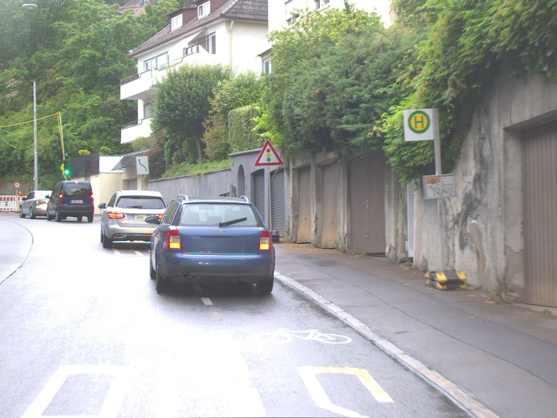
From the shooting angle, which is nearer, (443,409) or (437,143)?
(443,409)

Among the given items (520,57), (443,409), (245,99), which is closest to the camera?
(443,409)

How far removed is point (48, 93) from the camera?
77286 mm

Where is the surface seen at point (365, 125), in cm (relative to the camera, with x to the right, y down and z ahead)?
(159, -150, 2176)

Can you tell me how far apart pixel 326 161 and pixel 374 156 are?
4826 mm

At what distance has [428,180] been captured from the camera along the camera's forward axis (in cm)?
2041

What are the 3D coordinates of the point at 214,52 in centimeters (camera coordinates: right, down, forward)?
(-352, -851, 6521)

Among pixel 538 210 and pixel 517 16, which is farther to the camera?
pixel 538 210

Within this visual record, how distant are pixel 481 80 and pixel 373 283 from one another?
4.10 m

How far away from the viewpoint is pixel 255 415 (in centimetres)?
823

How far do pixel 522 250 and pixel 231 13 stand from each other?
50100 mm

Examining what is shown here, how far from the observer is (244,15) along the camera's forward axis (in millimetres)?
64472

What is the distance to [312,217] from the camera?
106ft

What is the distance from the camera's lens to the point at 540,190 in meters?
15.5

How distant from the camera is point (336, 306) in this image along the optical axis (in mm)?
16000

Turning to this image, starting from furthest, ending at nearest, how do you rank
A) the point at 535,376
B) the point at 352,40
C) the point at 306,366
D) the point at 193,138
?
the point at 193,138
the point at 352,40
the point at 306,366
the point at 535,376

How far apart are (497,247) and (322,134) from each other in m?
8.86

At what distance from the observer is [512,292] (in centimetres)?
1573

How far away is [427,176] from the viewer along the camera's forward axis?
19.8 meters

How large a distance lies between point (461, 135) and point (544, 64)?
4113mm

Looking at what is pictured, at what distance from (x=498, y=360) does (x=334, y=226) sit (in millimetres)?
19200

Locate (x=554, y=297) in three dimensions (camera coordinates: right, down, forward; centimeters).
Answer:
(344, 110, 1495)

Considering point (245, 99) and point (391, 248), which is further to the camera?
point (245, 99)
